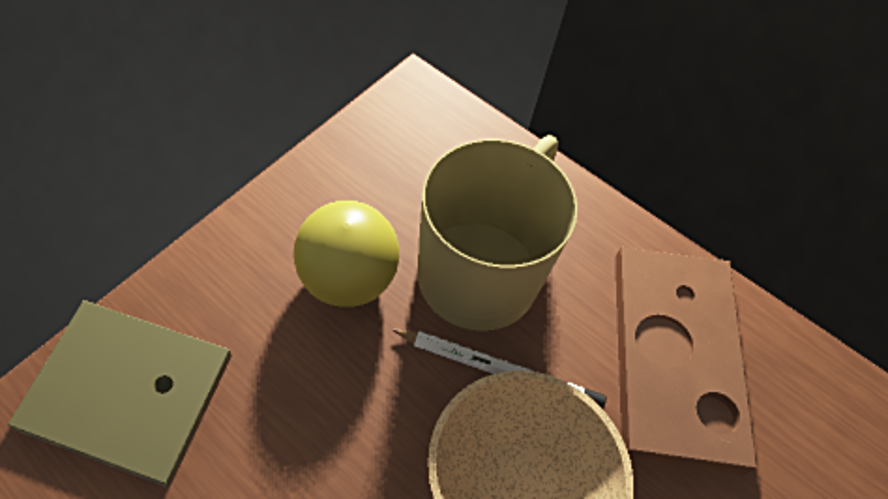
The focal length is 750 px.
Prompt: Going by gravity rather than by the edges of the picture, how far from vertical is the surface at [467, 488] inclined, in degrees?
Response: 48

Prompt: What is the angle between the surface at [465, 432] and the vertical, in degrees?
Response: 40

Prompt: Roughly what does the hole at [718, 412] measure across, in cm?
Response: 2.6

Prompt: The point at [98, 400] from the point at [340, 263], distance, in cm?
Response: 16.4

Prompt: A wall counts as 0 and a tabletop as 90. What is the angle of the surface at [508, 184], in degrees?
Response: 2

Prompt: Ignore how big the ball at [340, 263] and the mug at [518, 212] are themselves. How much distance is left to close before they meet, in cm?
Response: 1.2

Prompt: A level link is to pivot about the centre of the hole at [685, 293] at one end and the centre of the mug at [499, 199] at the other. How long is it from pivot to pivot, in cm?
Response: 13.3

